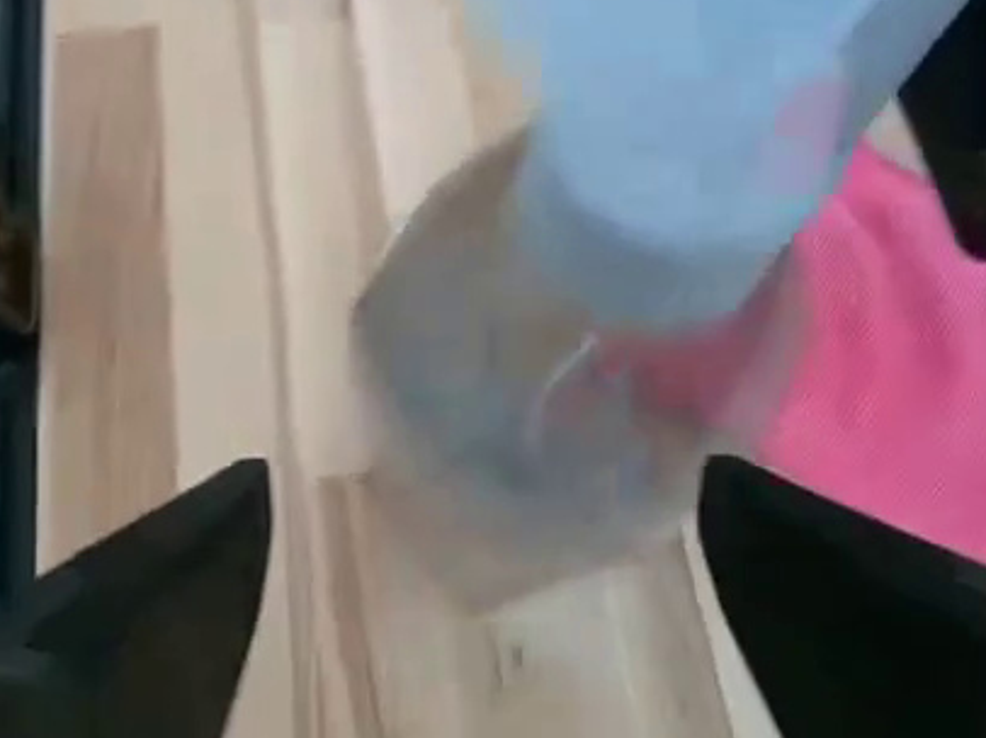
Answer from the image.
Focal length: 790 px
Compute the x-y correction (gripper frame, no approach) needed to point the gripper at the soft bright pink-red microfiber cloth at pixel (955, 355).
189mm to the right, 44mm down
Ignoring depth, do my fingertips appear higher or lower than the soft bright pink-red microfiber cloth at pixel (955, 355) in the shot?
lower
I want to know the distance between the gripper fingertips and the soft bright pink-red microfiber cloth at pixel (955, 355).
approx. 263mm
